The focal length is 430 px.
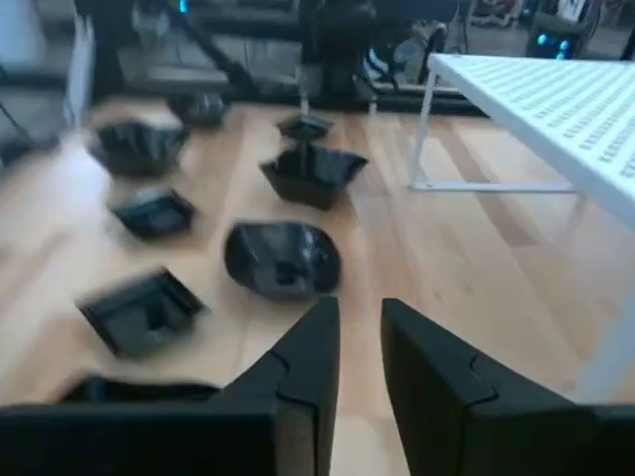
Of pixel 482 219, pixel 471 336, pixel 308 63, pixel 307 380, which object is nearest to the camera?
pixel 307 380

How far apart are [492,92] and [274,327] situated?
221 millimetres

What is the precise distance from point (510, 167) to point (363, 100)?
25.3cm

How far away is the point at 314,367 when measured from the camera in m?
0.069

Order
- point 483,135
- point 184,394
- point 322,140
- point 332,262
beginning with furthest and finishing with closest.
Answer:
point 483,135 → point 322,140 → point 332,262 → point 184,394

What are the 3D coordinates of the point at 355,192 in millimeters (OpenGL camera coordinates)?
(40, 48, -460)

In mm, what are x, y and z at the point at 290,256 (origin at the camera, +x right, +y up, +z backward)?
(-21, -14, -331)

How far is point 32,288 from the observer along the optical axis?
30.9 cm

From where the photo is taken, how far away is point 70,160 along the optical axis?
1.596ft

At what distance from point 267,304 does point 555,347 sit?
0.653ft

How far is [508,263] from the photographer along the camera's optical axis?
14.46 inches

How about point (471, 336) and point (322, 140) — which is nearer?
point (471, 336)

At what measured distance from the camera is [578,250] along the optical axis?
39.1 centimetres

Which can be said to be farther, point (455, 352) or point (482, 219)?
point (482, 219)

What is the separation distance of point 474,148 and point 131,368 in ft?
1.646

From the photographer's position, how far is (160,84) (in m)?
0.705

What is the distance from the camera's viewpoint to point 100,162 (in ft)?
1.460

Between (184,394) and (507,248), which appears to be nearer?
(184,394)

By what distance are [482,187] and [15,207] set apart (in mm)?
472

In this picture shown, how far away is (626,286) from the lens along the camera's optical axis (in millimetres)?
351

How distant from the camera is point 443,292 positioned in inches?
13.02

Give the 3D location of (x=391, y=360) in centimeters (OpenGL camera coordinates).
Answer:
(1.6, -2.7, -9.4)

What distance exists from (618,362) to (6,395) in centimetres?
30.8
